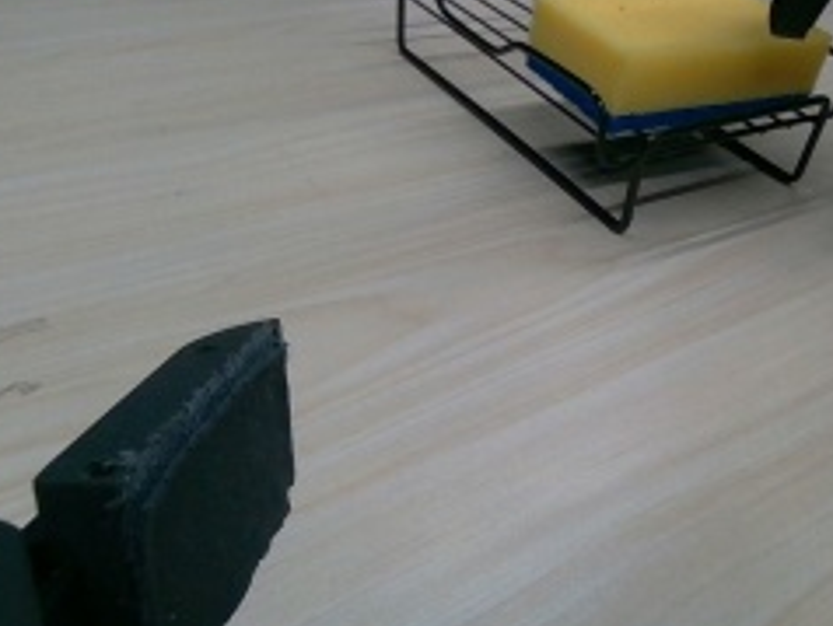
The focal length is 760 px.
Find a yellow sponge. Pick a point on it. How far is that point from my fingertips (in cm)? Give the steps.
Where the fingertips would meet: pixel (586, 365), depth ≈ 11.4 cm
Yellow sponge: pixel (673, 47), depth ≈ 28.8 cm
Ahead = object depth - fingertip depth = 28.8 - 11.4 = 17.4 cm
Right of the fingertips ≈ 4.8 cm
Down from the fingertips ≈ -10.9 cm
Distance = √(ahead² + right² + down²) = √(17.4² + 4.8² + (-10.9)²) = 21.1 cm
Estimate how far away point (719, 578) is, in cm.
19.2
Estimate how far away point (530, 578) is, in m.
0.186
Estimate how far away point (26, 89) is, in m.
0.340
